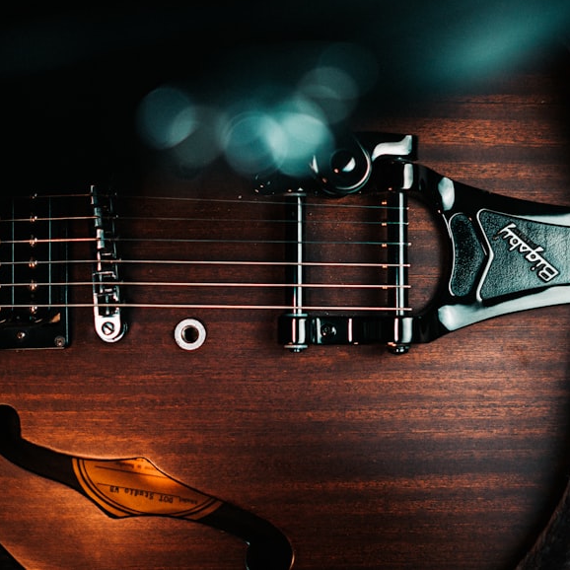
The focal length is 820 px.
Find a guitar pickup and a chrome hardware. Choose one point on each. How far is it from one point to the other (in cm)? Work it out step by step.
Guitar pickup: at (23, 275), depth: about 38.5 cm
Chrome hardware: at (106, 273), depth: about 37.5 cm
Difference across the image: about 4.2 cm
Depth difference = 38.5 - 37.5 = 1.0 cm
Straight-line distance = sqrt(difference across the image^2 + depth difference^2) = sqrt(4.2^2 + 1.0^2) = 4.3 cm
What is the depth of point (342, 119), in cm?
39.0
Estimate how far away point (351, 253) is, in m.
0.39
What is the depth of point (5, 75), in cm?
39.9
